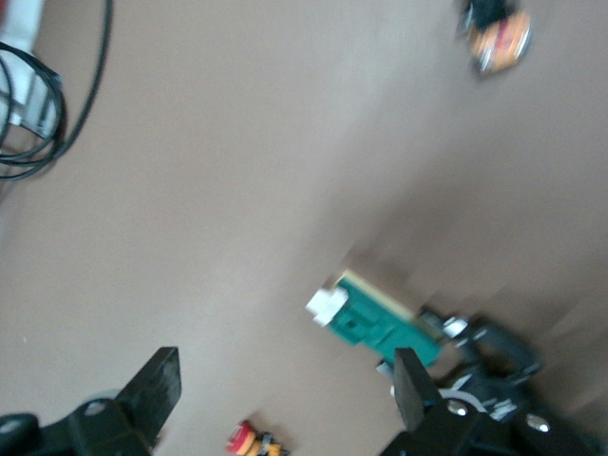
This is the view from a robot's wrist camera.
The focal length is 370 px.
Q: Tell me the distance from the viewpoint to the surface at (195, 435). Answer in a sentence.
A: Looking through the camera, the surface at (195, 435) is about 19.8 inches away.
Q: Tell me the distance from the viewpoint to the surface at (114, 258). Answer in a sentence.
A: Looking through the camera, the surface at (114, 258) is about 17.2 inches away.
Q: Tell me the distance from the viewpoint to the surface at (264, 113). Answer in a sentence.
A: Looking through the camera, the surface at (264, 113) is about 13.6 inches away.
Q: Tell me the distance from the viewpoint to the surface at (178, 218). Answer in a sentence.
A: Looking through the camera, the surface at (178, 218) is about 15.7 inches away.
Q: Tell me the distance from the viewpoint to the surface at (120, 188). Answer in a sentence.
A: Looking through the camera, the surface at (120, 188) is about 16.0 inches away.
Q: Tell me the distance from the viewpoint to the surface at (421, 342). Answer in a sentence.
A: Looking through the camera, the surface at (421, 342) is about 13.7 inches away.
